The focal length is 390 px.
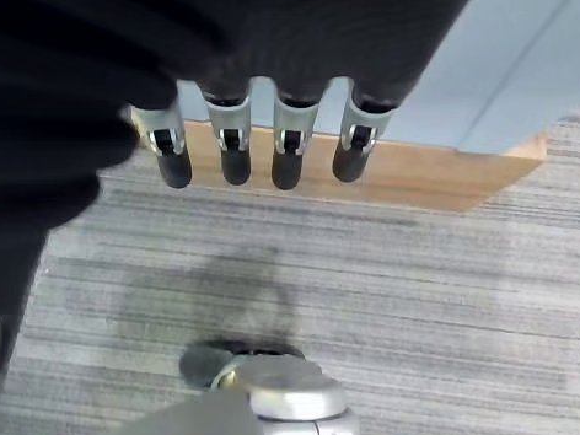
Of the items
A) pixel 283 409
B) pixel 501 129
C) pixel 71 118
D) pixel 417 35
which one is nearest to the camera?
pixel 71 118

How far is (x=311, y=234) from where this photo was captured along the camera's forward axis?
0.65m

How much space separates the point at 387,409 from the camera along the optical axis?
0.58 metres

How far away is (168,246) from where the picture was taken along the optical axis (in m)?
0.60

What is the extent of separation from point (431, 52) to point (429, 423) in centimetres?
61.5

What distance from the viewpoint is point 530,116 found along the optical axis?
43.5 cm

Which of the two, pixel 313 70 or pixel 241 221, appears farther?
pixel 241 221

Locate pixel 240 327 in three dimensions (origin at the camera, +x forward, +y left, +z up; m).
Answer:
(0.591, 0.077, -0.171)

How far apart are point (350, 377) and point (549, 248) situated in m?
0.39

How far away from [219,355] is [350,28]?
1.740 feet

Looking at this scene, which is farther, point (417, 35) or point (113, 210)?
point (113, 210)

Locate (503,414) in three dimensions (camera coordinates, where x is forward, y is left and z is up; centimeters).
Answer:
(60.0, -30.9, -28.9)

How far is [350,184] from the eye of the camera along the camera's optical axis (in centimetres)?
60.6

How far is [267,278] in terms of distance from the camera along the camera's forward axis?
2.024 ft

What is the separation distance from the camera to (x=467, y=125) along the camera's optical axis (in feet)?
1.49

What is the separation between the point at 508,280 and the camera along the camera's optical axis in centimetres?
66.3

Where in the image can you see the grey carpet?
(423, 291)

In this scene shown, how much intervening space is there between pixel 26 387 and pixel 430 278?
0.63 metres
